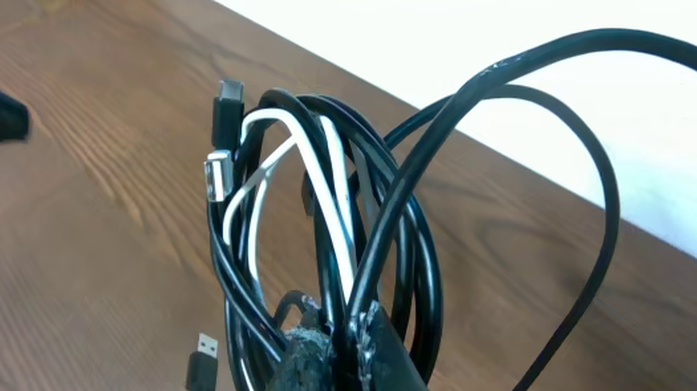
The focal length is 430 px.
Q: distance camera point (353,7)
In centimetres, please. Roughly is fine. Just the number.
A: 54
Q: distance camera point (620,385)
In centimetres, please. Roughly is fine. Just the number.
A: 39
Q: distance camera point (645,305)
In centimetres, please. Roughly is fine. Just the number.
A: 43
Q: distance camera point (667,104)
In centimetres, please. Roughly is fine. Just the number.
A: 37
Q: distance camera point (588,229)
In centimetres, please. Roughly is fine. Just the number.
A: 47
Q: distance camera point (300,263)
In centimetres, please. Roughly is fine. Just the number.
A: 46
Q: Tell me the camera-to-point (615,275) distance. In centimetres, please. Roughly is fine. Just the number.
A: 44
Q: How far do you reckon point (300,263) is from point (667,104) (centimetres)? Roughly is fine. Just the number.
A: 37
